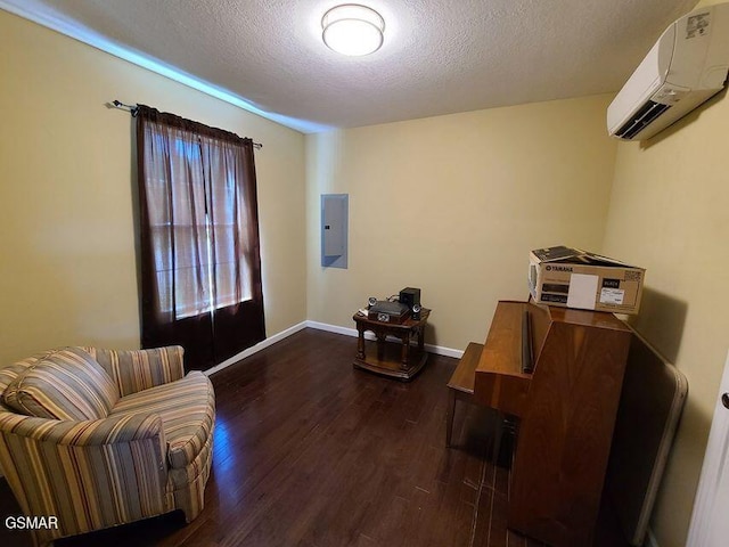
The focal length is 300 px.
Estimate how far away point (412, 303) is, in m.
3.057
